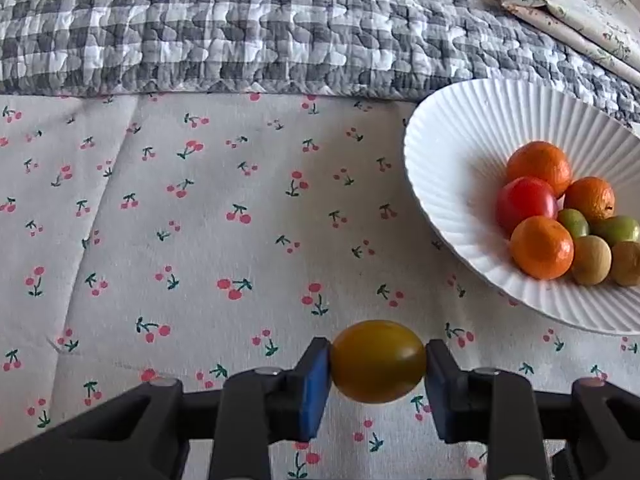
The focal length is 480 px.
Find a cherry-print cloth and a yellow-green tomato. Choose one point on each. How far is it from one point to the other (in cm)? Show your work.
Cherry-print cloth: at (61, 253), depth ≈ 22.4 cm
Yellow-green tomato: at (376, 357), depth ≈ 13.7 cm
Offset in the image plane ≈ 17.7 cm
Depth offset = 22.4 - 13.7 = 8.7 cm
Distance = √(offset in the image plane² + depth offset²) = √(17.7² + 8.7²) = 19.7 cm
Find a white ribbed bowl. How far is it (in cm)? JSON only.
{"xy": [461, 139], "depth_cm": 30.9}
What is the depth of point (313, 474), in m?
0.18
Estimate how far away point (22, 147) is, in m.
0.26
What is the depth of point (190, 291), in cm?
22.9
